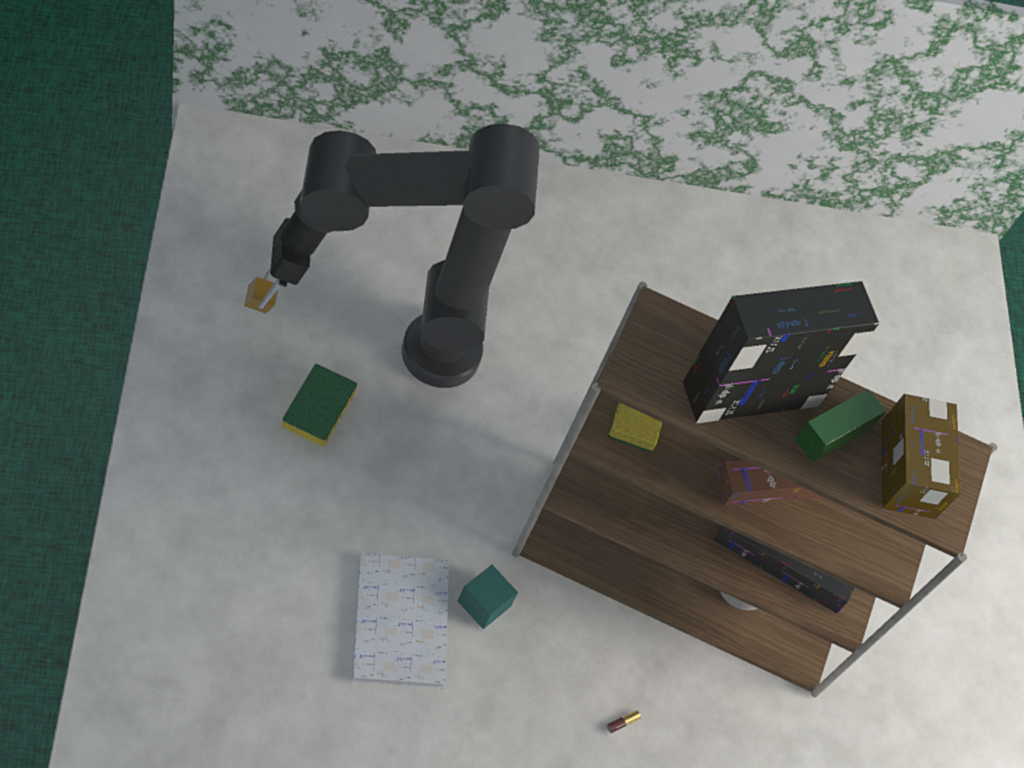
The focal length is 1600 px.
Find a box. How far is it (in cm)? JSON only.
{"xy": [779, 350], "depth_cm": 184.1}
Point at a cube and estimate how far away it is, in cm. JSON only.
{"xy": [487, 596], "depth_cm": 229.0}
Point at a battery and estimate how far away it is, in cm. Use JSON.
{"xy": [624, 721], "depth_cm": 228.2}
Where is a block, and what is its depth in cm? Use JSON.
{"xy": [259, 294], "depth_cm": 241.0}
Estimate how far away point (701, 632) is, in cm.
238.0
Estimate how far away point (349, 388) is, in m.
2.448
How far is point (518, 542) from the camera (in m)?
2.353
